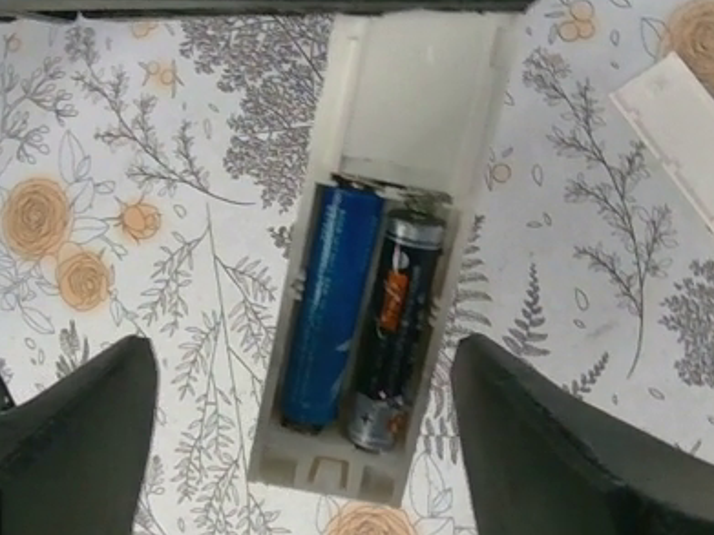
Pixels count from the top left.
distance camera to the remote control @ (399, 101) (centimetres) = 13
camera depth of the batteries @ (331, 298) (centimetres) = 13
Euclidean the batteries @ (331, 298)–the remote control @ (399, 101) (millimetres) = 34
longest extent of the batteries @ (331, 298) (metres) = 0.04
